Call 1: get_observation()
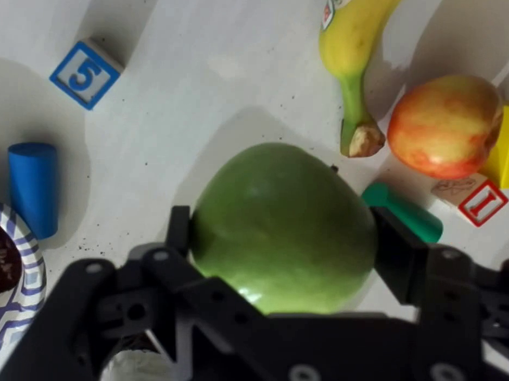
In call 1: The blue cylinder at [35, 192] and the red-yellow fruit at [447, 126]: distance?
about 0.256 m

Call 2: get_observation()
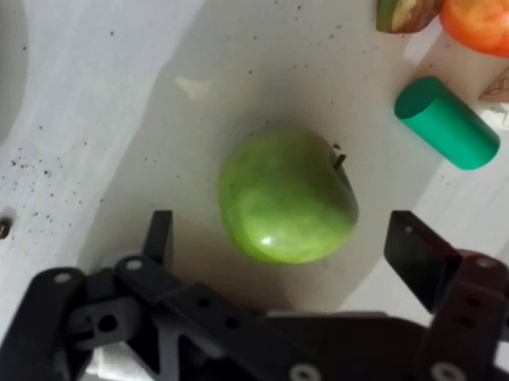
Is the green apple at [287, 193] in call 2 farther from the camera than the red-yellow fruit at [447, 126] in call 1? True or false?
false

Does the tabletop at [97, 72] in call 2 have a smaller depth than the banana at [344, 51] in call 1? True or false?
true

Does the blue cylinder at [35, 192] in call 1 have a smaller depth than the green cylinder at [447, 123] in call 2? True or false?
false

